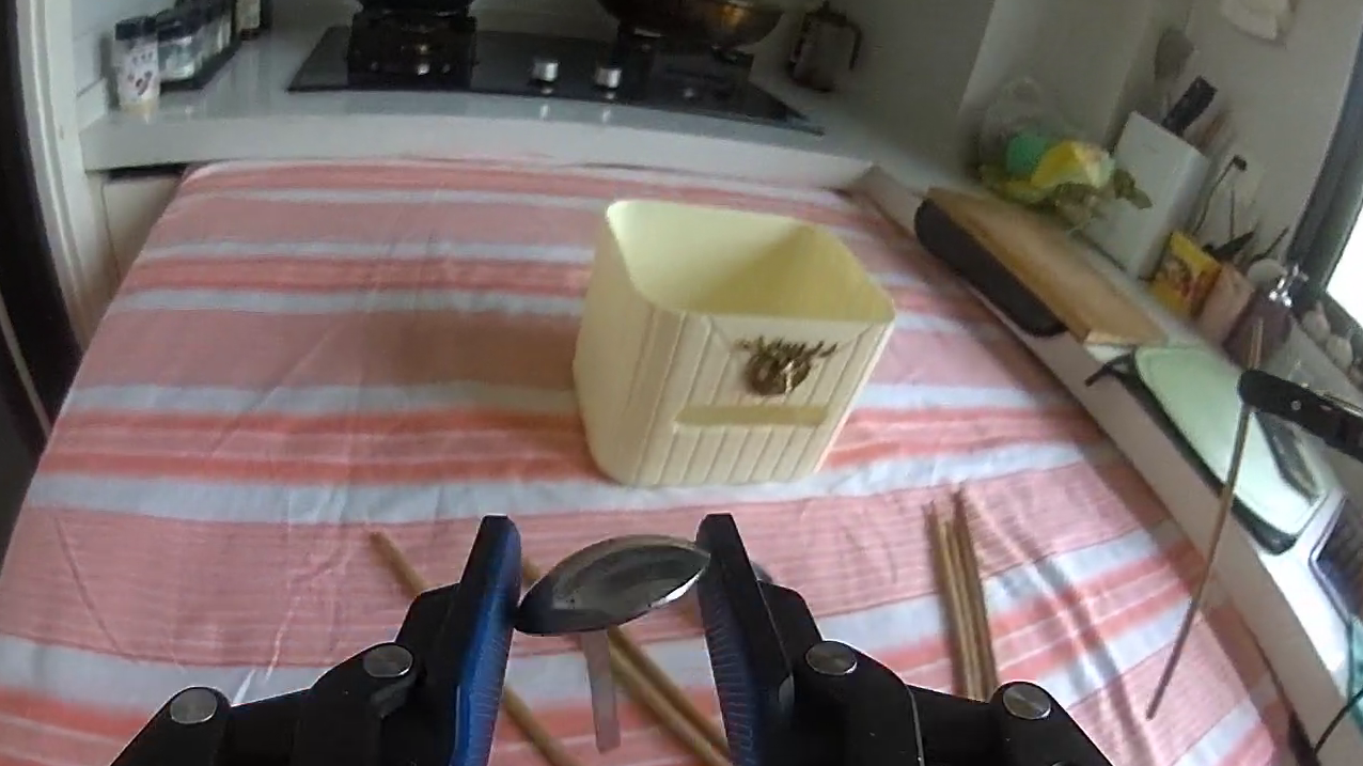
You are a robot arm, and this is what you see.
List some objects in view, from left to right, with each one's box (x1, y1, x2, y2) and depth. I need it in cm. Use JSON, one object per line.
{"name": "condiment bottle", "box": [113, 16, 160, 114], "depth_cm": 54.8}
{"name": "condiment bottle", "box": [157, 9, 201, 84], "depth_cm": 63.4}
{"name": "black gas stove", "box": [288, 13, 822, 136], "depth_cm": 79.7}
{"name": "cream plastic container", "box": [574, 201, 895, 486], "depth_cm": 32.3}
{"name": "wooden cutting board", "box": [928, 188, 1168, 346], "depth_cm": 64.7}

